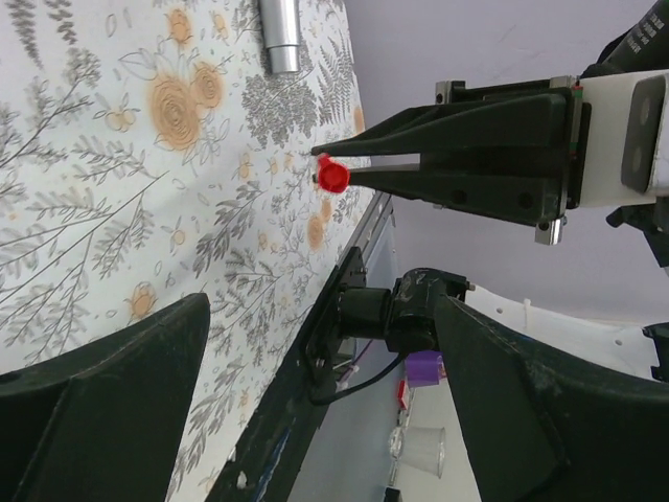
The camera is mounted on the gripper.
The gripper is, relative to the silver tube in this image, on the right.
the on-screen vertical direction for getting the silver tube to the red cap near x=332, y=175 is down
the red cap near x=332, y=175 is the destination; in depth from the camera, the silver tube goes closer
